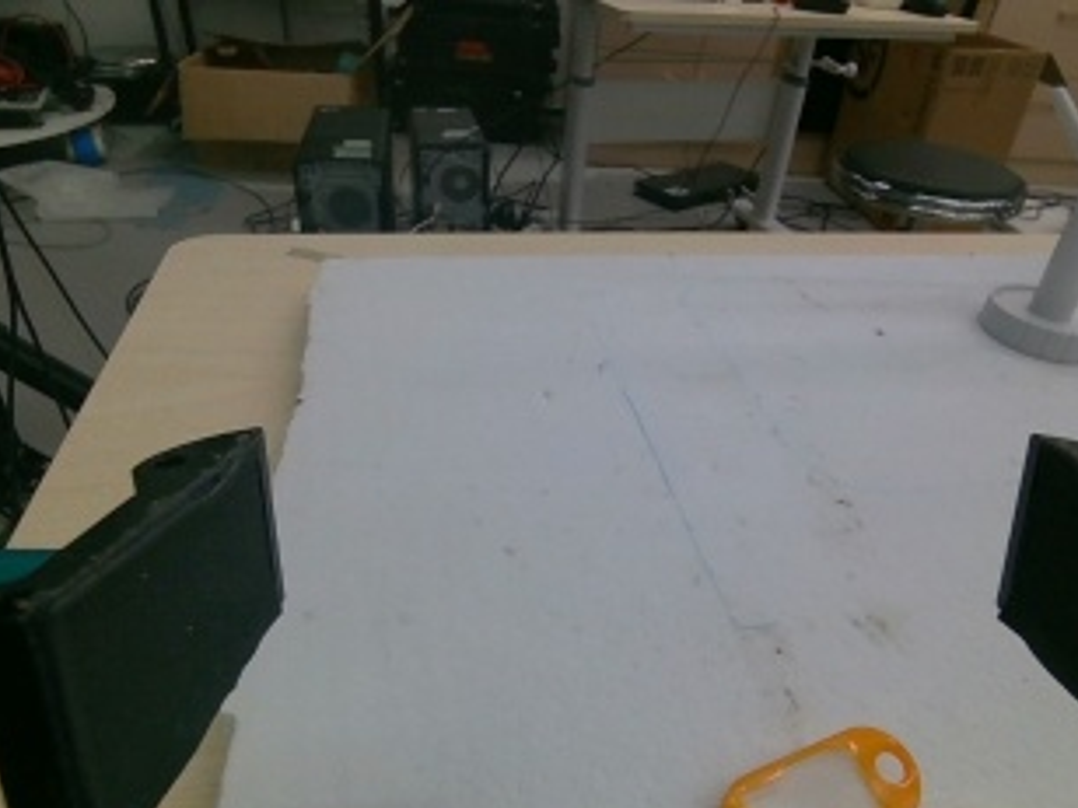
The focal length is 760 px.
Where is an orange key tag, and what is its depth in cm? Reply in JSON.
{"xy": [838, 792], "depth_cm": 17.2}
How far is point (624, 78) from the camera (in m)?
2.40
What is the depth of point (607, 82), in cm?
240.6
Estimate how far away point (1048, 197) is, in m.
2.58
